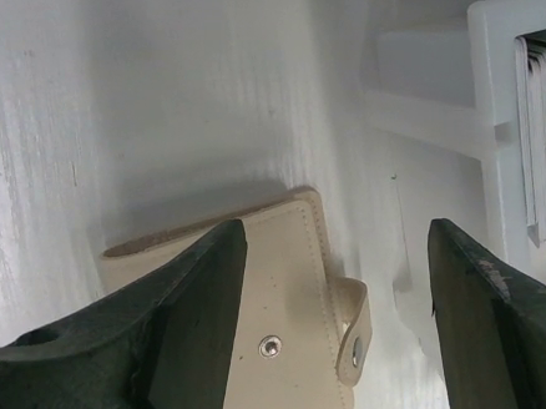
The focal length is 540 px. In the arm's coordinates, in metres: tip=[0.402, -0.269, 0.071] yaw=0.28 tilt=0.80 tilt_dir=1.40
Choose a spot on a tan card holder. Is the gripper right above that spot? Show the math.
Tan card holder: pixel (302, 337)
Going straight down, the gripper lands at: (273, 185)
Error right in the picture ~ 0.006 m
Error up in the picture ~ -0.056 m
Picture right, in the arm's axes = (cos(yaw), sin(yaw)) = (cos(0.28), sin(0.28)) = (0.961, 0.276)
Picture up, in the arm's axes = (-sin(yaw), cos(yaw)) = (-0.276, 0.961)
Move = error right * picture right + error up * picture up = 0.006 * (0.961, 0.276) + (-0.056) * (-0.276, 0.961) = (0.021, -0.052) m
Goal = tip + move = (0.402, -0.269) + (0.021, -0.052) = (0.423, -0.321) m
Length of the move = sqrt(0.021**2 + (-0.052)**2) = 0.056 m
Lined up (within 0.02 m)? 0.056 >= 0.02, so no
